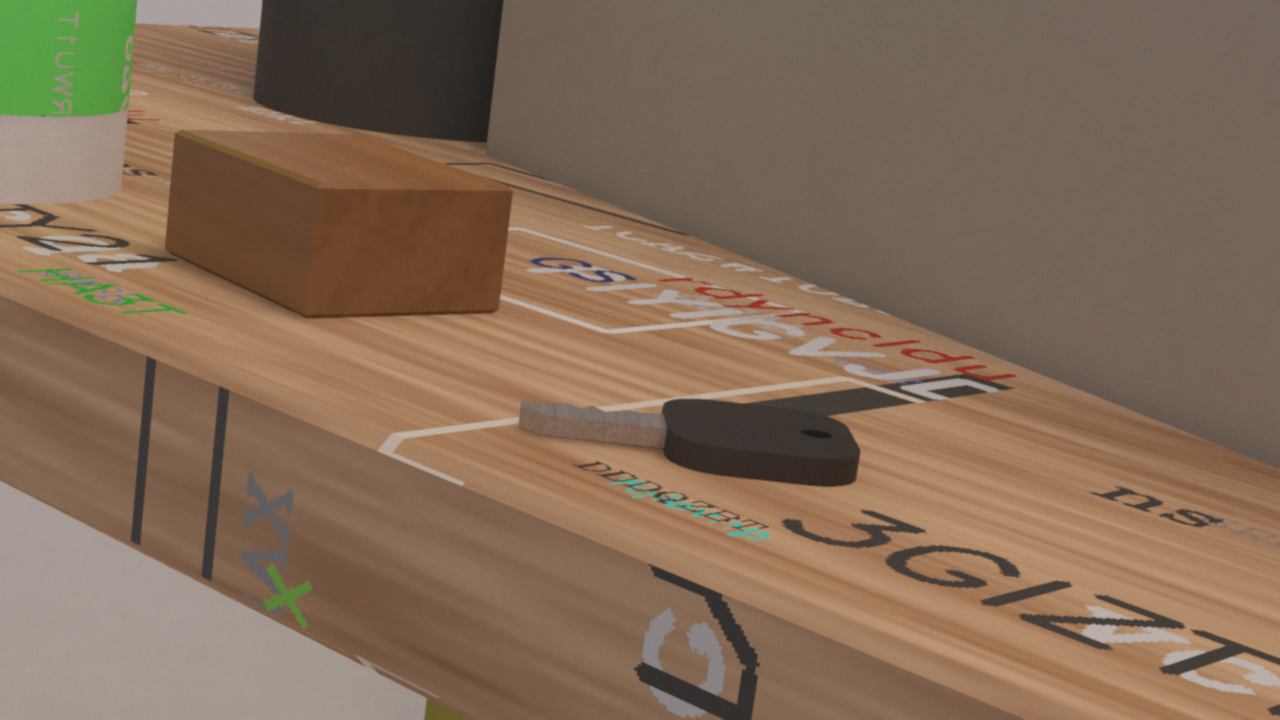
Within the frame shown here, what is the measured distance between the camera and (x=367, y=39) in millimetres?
529

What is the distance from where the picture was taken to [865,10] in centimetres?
40.1

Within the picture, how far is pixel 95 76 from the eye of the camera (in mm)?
395

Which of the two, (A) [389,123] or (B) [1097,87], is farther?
(A) [389,123]

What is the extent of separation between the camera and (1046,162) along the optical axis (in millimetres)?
361

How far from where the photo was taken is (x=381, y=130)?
0.533 m

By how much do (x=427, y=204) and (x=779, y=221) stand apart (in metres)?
0.101

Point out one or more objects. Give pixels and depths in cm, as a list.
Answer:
- block (337,224): 33.1 cm

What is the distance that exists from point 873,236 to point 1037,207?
4.2 cm

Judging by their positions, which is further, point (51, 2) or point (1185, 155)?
point (51, 2)

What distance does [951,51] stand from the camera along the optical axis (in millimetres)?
381

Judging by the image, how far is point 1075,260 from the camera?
0.356 meters

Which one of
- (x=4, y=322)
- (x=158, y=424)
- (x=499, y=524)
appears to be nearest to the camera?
(x=499, y=524)

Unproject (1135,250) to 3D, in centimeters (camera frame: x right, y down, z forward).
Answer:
(7.4, -1.6, 34.5)

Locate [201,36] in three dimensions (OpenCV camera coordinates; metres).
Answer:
(-0.130, -0.096, 0.684)

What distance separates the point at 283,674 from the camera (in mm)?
2465

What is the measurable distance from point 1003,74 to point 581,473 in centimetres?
13.2

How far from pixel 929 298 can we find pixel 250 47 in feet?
1.111
